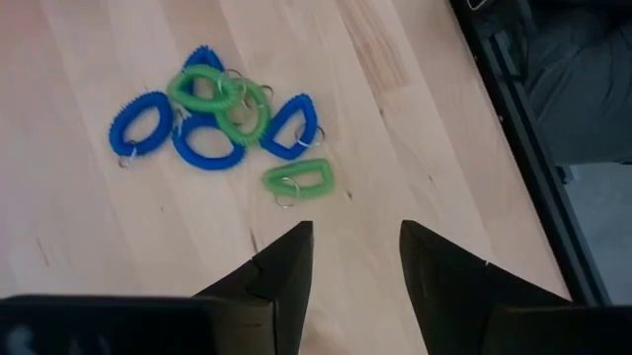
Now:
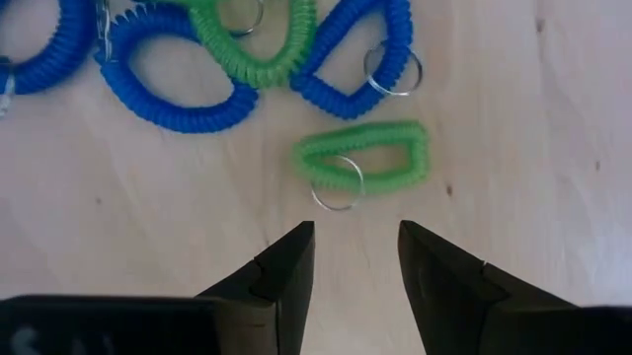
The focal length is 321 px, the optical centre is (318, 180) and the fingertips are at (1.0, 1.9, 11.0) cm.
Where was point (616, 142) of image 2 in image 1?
[437, 166]
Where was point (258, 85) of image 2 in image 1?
[245, 144]
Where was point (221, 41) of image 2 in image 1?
[228, 126]
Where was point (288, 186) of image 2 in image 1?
[261, 196]
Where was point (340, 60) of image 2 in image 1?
[283, 133]
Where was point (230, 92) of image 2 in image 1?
[232, 149]
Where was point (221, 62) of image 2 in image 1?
[228, 135]
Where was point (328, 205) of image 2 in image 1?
[282, 205]
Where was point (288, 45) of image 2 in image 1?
[258, 126]
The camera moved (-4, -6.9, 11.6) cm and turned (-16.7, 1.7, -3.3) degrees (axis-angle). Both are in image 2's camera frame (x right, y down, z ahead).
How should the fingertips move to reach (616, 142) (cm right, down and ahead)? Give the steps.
Match in image 1: (437, 166)
Lens distortion: small
Without the rotation = (437, 166) rotated by (16.7, -1.7, 3.3) degrees = (436, 76)
Disparity in x = 436 - 616 = -180 px
Pixels from centre = 436 - 318 = 118 px
Depth = (focal length * move right - pixels from centre * move ahead) / disparity = (321 * (-4) - 118 * 11.6) / (-180) = (-1284 - 1368.8) / (-180) = -2652.8 / (-180) = 14.7 cm
Right of the camera: about 13.8 cm
Down from the camera: about -1.8 cm
From the fingertips = (right, down, depth) - fingertips = (13.8, -1.8, 14.7) - (1.0, 1.9, 11.0) = (12.8, -3.7, 3.7) cm
Between the fingers? no
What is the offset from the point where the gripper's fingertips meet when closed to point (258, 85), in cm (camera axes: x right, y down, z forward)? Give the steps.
Match in image 1: (245, 144)
Lens distortion: small
Without the rotation = (245, 144) rotated by (16.7, -1.7, 3.3) degrees = (234, 37)
Disparity in y = 37 - 85 = -48 px
Pixels from centre = 37 - 180 = -143 px
Depth = (focal length * move down - pixels from centre * move ahead) / disparity = (321 * (-6.9) - (-143) * 11.6) / (-48) = (-2214.9 - (-1658.8)) / (-48) = -556.1 / (-48) = 11.6 cm
Right of the camera = (x - centre x) * depth / focal length = (258 - 318) * 11.6 / 321 = -2.2 cm
Down from the camera = (y - centre y) * depth / focal length = (85 - 180) * 11.6 / 321 = -3.4 cm
From the fingertips = (right, down, depth) - fingertips = (-2.2, -3.4, 11.6) - (1.0, 1.9, 11.0) = (-3.2, -5.3, 0.6) cm
Between the fingers? no
